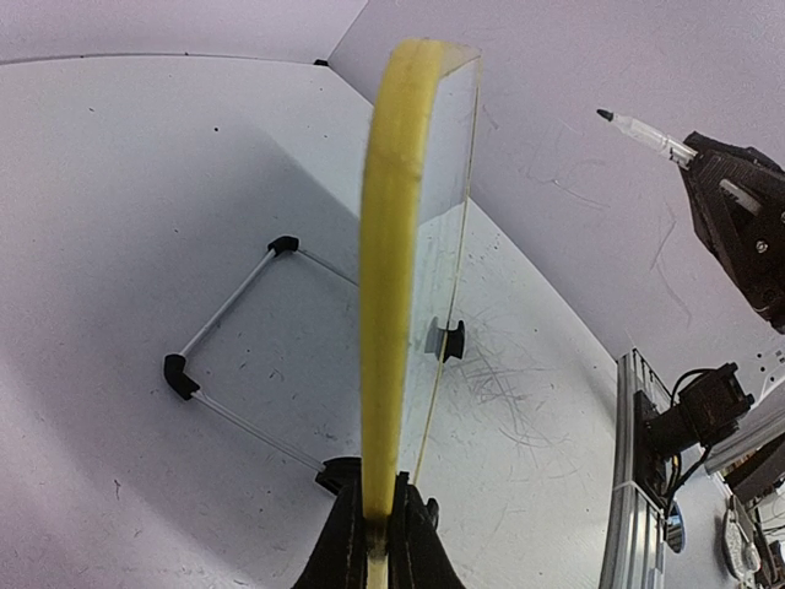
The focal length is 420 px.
For the TCP to aim directly at the marker seen at (664, 144), the required in-plane correction is 12.2 centimetres right and 8.0 centimetres up.
Measured along the approach axis, the fingertips are short of the marker seen at (664, 144) by 9.7 centimetres.
